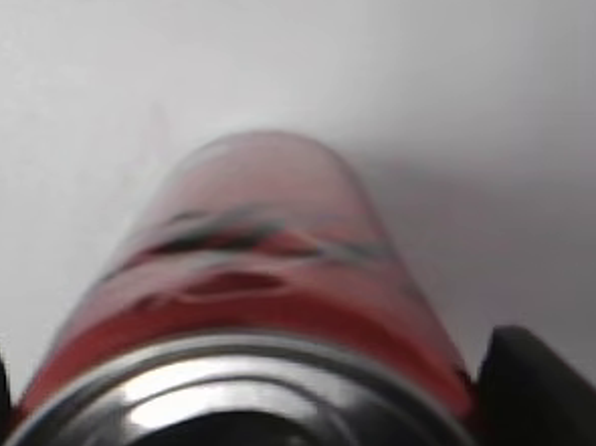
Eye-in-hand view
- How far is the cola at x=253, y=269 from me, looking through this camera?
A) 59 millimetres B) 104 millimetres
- B
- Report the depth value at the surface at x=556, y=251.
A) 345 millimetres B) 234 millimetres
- B
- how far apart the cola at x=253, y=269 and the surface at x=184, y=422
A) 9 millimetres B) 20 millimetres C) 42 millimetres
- B
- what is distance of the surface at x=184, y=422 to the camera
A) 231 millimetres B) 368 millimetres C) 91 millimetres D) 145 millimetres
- C
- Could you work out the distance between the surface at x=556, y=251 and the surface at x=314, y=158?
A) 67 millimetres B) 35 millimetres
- A
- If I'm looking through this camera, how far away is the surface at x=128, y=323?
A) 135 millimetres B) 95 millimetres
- B
